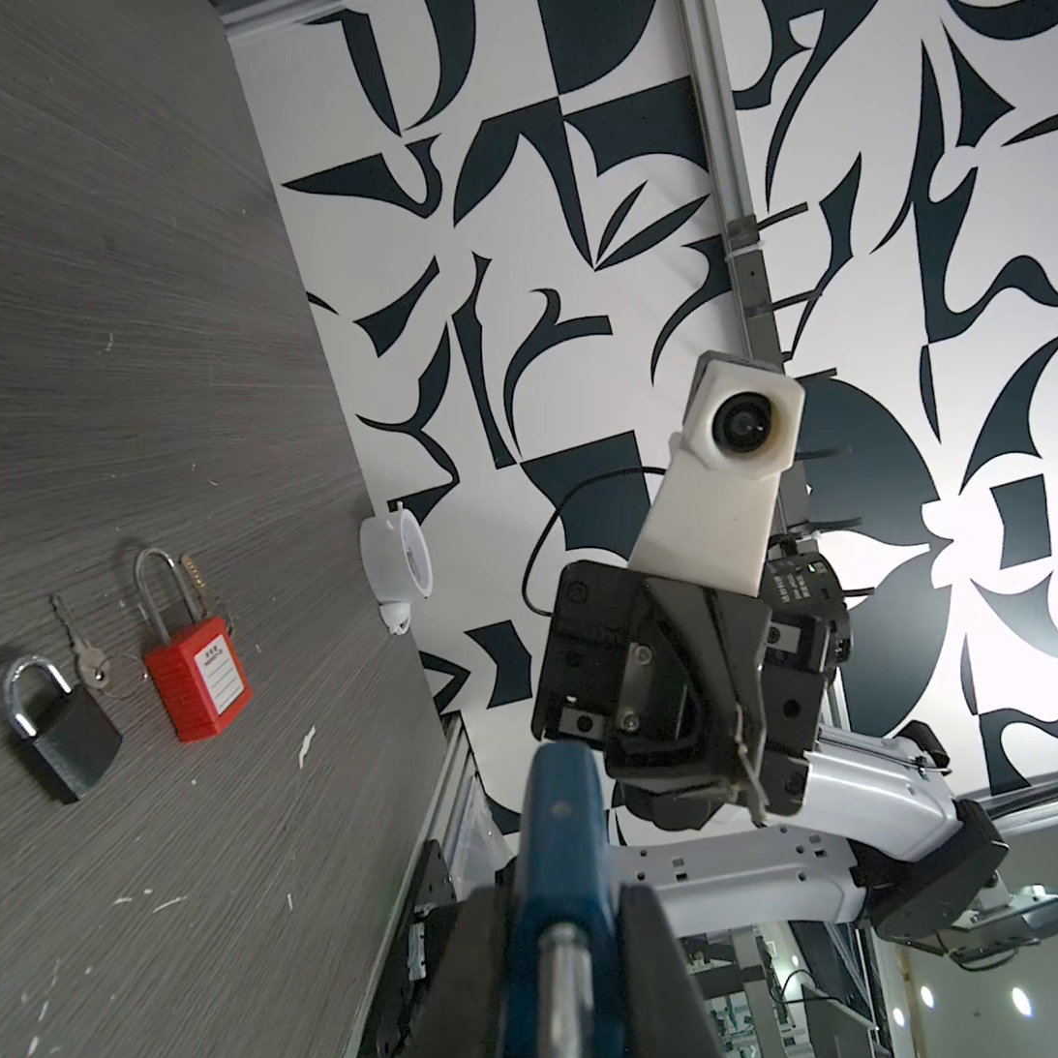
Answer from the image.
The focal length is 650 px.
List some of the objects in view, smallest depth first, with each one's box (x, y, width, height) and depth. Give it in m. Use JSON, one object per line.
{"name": "black padlock", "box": [3, 654, 119, 149], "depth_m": 0.240}
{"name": "red padlock", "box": [135, 548, 117, 194], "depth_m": 0.307}
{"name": "white cup", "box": [359, 509, 74, 125], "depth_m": 0.612}

